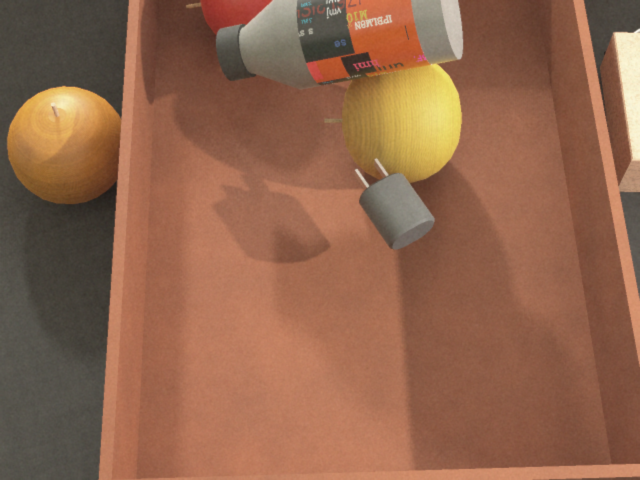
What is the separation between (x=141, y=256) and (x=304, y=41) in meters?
0.149

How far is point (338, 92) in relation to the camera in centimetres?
67.8

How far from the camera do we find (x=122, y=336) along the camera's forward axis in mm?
530

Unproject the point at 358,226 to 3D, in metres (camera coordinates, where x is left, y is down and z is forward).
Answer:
(-0.022, -0.008, 0.634)

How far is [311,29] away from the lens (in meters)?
0.569

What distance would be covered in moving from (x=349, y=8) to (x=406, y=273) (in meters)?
0.154

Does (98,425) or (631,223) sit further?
(631,223)

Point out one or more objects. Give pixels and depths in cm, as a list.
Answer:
- plug [394, 208]: 57.8 cm

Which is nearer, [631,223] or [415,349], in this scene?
[415,349]

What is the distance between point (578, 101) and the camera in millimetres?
616

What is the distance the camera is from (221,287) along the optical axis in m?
0.615

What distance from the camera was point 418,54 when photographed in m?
0.564

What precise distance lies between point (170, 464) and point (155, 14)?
29.0 cm

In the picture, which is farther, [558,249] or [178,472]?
[558,249]

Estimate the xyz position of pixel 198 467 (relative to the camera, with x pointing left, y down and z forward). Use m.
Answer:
(0.063, 0.119, 0.566)

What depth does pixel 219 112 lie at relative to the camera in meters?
0.671

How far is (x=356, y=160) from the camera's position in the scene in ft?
2.027

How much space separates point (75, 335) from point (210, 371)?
80mm
